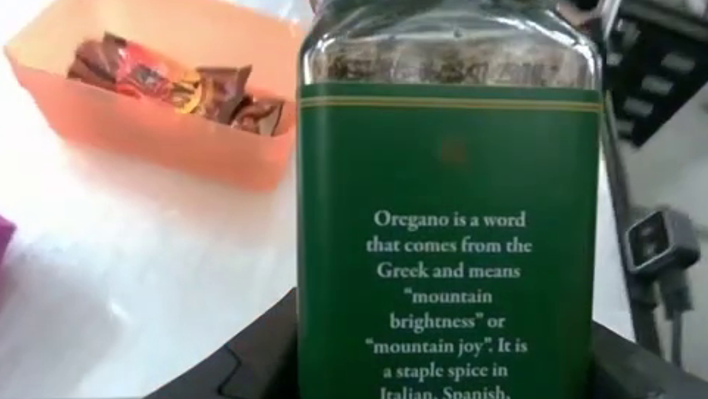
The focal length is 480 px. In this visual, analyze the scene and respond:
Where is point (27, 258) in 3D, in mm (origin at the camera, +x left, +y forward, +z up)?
(199, 296, -36)

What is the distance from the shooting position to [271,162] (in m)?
0.327

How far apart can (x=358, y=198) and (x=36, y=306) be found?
0.292 m

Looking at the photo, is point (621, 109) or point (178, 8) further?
point (621, 109)

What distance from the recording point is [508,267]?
0.062 meters

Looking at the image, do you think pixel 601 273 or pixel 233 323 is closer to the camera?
pixel 233 323

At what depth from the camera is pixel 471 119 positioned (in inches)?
2.45

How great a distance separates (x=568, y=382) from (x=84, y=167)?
358 millimetres

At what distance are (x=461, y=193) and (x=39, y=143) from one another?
0.371 metres

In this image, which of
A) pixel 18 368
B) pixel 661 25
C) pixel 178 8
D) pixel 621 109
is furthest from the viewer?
pixel 621 109

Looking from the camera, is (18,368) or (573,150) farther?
(18,368)

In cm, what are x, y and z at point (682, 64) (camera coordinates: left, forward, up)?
(-47.4, 67.6, 19.5)

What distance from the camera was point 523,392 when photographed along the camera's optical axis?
62 millimetres

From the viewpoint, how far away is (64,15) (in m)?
0.349

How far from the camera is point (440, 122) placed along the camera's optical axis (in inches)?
2.46

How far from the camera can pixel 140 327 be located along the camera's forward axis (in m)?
0.284

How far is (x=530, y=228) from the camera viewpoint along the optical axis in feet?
0.205

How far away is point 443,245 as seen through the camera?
0.062 m

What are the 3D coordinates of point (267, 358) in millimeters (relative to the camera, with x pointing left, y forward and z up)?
(13, 69, -23)

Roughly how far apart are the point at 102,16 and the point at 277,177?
0.618 feet

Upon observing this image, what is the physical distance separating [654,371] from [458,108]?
0.046m

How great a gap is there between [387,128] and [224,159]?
286 mm

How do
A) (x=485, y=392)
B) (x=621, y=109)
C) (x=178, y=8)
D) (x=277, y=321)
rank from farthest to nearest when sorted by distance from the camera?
1. (x=621, y=109)
2. (x=178, y=8)
3. (x=277, y=321)
4. (x=485, y=392)
